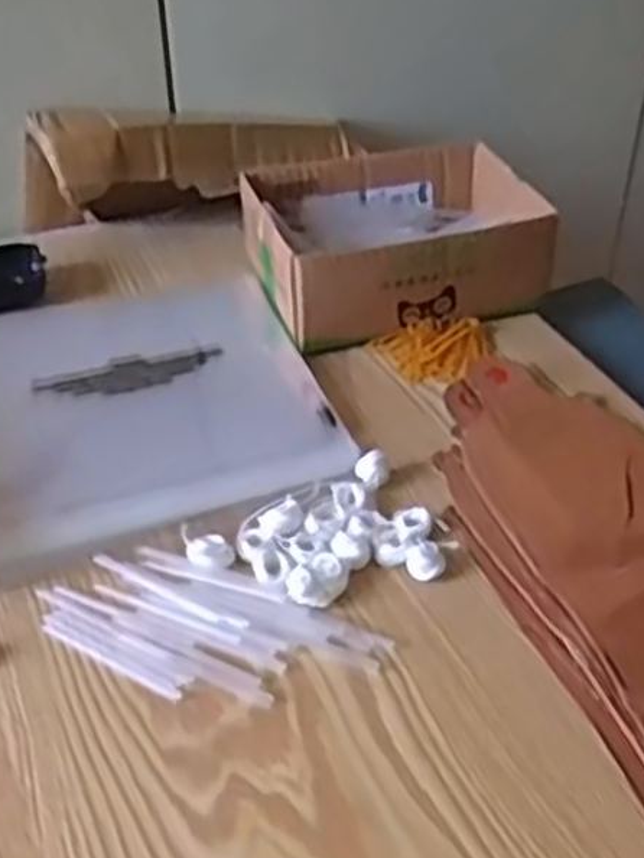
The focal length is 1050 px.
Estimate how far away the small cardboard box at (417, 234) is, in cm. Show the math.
Edges: (250, 262), (559, 222)
Actual size ≈ 21.2 cm
Size in pixels = sqrt((559 - 250)^2 + (262 - 222)^2) = 312 px
Depth = focal length * actual size / size in pixels = 1050 * 21.2 / 312 = 71.3 cm
